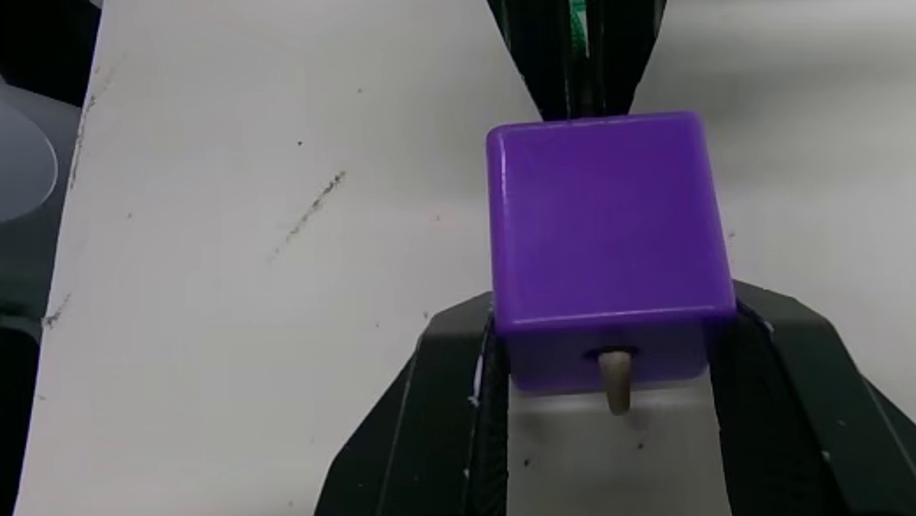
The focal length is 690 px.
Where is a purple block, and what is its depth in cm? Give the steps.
Pixel: (606, 227)
Endpoints: (493, 261), (723, 243)
Size in the image = √((723 - 493)² + (261 - 243)²) = 231 px
Actual size ≈ 2.7 cm
Depth = focal length · actual size / size in the image = 690 · 2.7 / 231 = 8.1 cm
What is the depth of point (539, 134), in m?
0.089
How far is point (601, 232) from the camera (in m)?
0.083
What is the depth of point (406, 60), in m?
0.130
